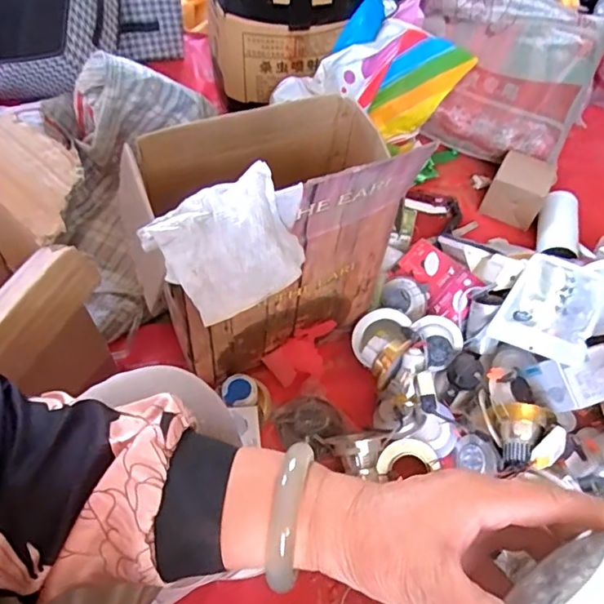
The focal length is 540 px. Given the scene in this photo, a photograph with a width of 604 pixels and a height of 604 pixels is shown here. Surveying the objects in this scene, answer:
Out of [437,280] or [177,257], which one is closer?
[177,257]

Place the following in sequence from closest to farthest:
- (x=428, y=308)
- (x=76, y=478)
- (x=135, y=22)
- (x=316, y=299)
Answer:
(x=76, y=478) < (x=316, y=299) < (x=428, y=308) < (x=135, y=22)

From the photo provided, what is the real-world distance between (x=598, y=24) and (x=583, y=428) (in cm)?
88.2

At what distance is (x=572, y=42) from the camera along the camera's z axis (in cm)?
115.3

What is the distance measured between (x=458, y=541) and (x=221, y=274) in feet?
1.086

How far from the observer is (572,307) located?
86.7 cm

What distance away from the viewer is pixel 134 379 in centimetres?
40.2

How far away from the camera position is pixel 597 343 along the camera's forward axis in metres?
0.864

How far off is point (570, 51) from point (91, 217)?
42.15 inches

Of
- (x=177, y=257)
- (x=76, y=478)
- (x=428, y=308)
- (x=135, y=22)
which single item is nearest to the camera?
(x=76, y=478)

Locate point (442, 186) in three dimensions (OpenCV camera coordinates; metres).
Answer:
(0.319, -0.262, 1.214)

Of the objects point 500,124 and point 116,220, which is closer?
point 116,220

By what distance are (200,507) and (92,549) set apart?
5.6 cm

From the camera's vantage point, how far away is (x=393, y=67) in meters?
1.183

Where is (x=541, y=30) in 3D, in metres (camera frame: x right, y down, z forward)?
(0.521, -0.590, 1.165)

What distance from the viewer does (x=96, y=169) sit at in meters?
1.069

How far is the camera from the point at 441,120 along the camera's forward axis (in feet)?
3.929

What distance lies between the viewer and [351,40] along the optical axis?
45.28 inches

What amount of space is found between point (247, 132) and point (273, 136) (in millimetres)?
47

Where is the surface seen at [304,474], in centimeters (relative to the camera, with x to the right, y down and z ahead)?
(0.2, 9.2, 28.4)

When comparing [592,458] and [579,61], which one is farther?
[579,61]

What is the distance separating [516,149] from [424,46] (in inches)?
12.05

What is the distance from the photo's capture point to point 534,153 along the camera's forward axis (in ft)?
3.832
